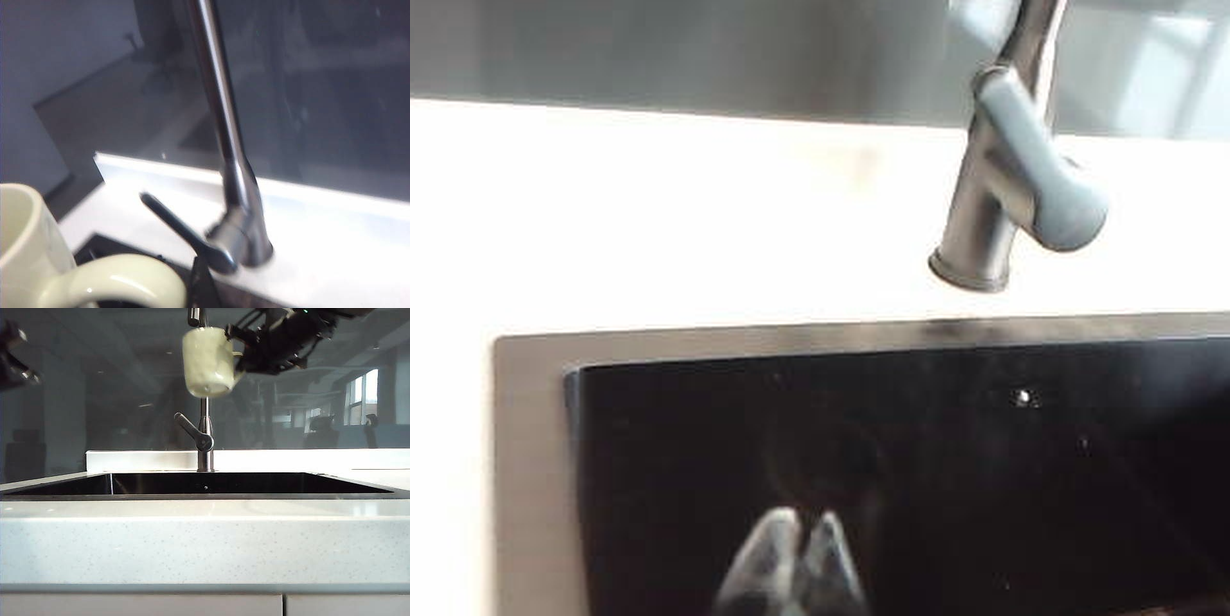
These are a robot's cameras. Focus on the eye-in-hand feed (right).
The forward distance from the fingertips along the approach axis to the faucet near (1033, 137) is 12.1in.
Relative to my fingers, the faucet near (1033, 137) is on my right.
